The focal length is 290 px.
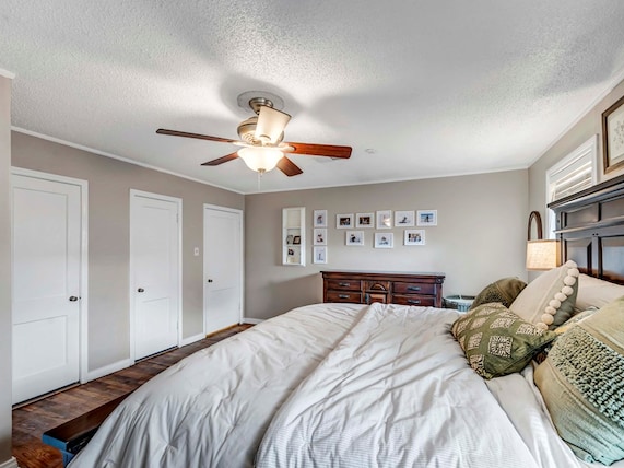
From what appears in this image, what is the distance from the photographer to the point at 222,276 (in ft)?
16.0

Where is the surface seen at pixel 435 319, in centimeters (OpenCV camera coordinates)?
(91, 63, 213)

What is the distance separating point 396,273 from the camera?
3861 mm

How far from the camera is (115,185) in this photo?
3.37 meters

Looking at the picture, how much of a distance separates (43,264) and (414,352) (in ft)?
10.8

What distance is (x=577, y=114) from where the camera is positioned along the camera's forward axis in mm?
2117

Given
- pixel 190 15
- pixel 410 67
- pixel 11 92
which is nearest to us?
pixel 190 15

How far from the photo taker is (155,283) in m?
3.80

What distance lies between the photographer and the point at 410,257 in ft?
13.7

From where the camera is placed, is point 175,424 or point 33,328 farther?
point 33,328

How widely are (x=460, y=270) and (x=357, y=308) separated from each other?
81.0 inches

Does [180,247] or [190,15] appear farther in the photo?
[180,247]

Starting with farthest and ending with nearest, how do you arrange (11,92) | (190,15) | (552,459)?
(11,92)
(190,15)
(552,459)

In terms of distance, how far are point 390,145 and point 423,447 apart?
102 inches

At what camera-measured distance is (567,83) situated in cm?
174

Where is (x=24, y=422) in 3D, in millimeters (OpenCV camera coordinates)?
(-2260, 1488, 2414)

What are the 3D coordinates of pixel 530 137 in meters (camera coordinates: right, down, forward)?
(2.00, -0.88, 2.60)

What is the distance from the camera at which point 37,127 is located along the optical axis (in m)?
2.61

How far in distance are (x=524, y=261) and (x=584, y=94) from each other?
91.5 inches

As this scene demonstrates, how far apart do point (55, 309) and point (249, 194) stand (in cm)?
315

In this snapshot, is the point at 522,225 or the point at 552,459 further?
the point at 522,225

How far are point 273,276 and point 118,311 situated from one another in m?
2.31

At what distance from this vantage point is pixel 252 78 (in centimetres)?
175
